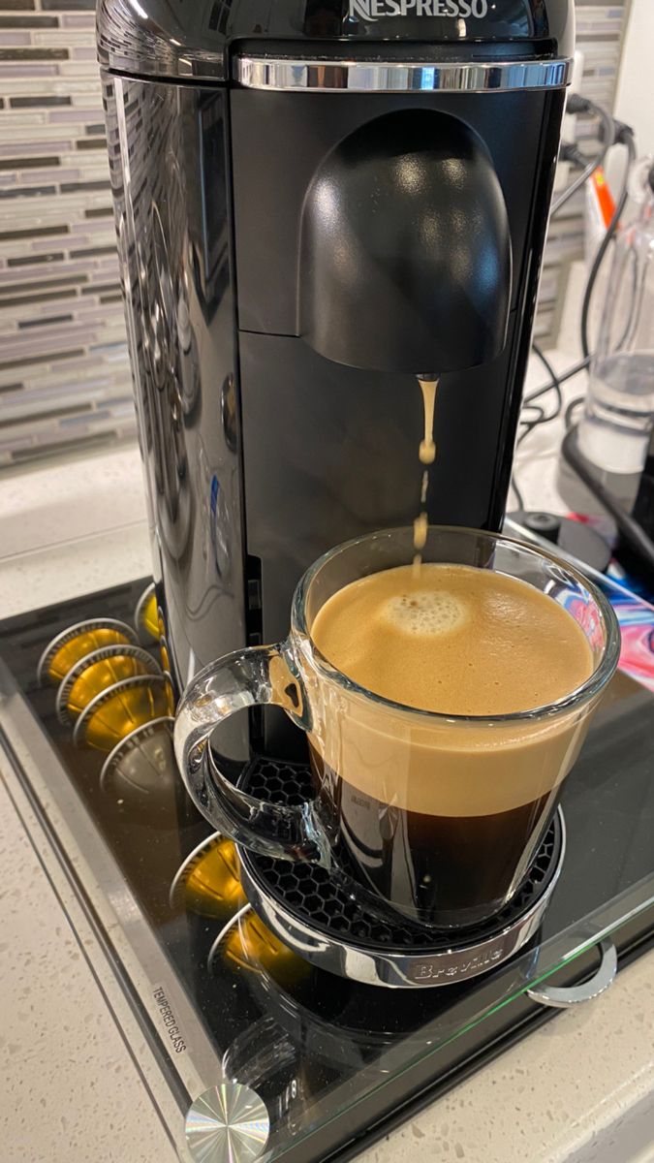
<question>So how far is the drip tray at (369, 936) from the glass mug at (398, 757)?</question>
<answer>~7.2 cm</answer>
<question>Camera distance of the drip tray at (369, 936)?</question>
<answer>~44.5 cm</answer>
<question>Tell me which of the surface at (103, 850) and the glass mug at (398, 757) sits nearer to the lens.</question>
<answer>the glass mug at (398, 757)</answer>
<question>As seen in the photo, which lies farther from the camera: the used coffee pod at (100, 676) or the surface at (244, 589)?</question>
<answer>the used coffee pod at (100, 676)</answer>
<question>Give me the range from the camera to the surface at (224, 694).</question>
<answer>~42.9 cm</answer>
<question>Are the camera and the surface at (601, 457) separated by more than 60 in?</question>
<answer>no</answer>
